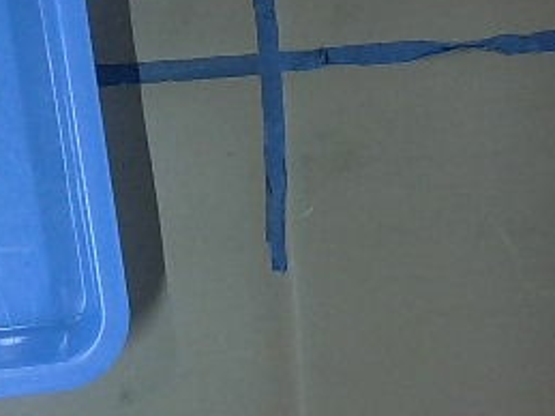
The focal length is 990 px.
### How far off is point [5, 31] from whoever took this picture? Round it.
Around 0.46 m.

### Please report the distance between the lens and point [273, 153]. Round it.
Around 0.47 m.

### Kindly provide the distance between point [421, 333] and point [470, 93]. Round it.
Around 0.12 m.

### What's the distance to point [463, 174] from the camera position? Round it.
Around 0.48 m.

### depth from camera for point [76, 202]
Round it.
Around 0.47 m.

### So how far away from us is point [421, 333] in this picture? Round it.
Around 0.50 m.

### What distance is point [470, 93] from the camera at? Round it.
Around 0.47 m.

